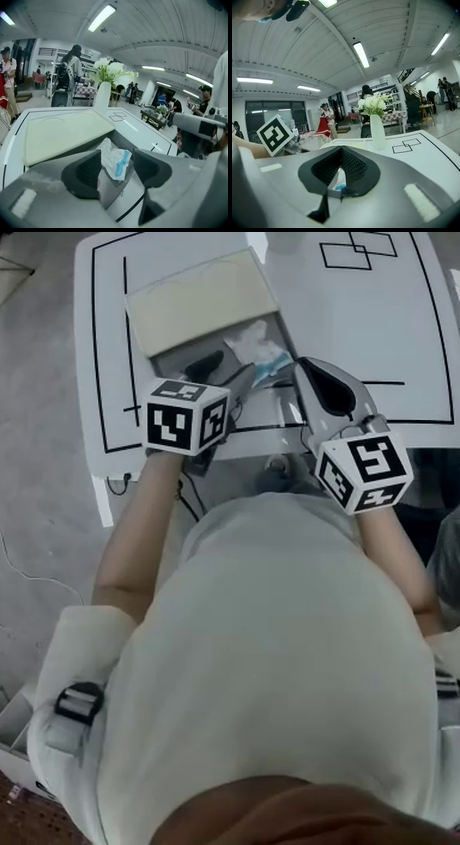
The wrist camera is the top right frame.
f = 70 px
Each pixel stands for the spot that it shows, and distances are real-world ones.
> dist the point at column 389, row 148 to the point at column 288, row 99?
4.87 m
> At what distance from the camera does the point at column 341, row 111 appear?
4.33 m
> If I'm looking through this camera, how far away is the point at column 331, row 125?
2.11 m
